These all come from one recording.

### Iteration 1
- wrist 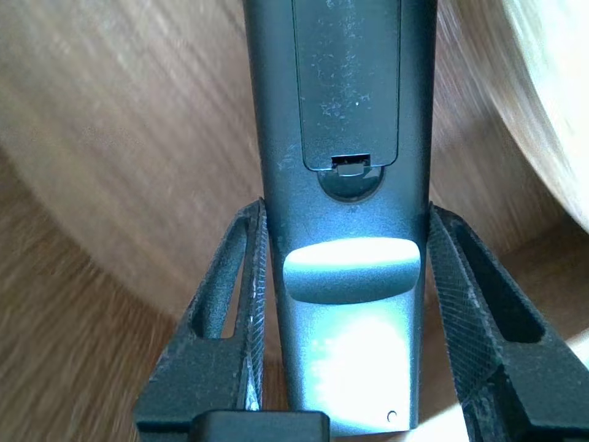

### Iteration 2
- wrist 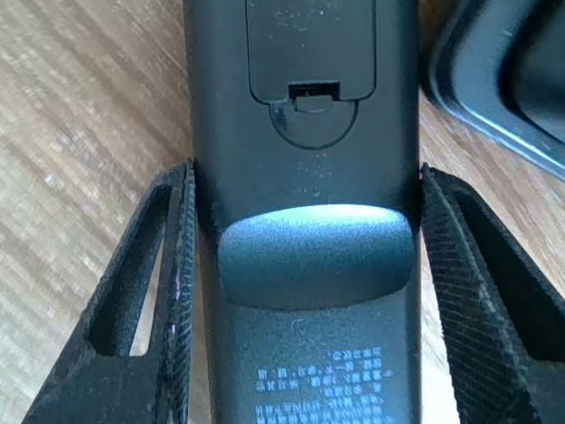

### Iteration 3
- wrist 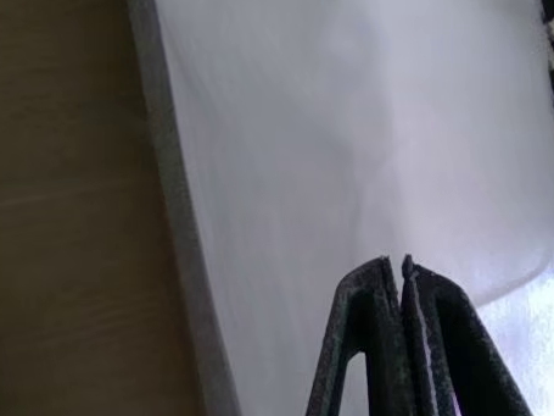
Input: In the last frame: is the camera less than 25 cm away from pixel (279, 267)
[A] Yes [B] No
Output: B
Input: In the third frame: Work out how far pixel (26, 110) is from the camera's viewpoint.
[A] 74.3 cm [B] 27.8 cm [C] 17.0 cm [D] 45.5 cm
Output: A
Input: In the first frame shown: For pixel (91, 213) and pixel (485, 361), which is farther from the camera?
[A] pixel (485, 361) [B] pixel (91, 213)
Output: B
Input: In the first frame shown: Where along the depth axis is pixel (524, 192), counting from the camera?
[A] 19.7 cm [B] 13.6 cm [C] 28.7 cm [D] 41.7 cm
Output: A
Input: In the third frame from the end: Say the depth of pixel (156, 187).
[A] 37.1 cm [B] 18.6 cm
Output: B
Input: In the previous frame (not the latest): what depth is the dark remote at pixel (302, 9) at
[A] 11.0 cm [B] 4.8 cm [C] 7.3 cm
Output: A
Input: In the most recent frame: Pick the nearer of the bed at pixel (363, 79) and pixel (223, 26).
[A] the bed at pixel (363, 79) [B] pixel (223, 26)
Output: A
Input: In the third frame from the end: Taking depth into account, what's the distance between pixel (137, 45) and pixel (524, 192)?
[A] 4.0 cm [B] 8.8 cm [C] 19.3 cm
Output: C
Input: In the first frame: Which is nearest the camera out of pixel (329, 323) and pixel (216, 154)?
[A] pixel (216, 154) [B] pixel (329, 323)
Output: B
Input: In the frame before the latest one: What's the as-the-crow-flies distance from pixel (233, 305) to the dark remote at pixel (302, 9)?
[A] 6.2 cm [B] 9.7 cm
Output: A
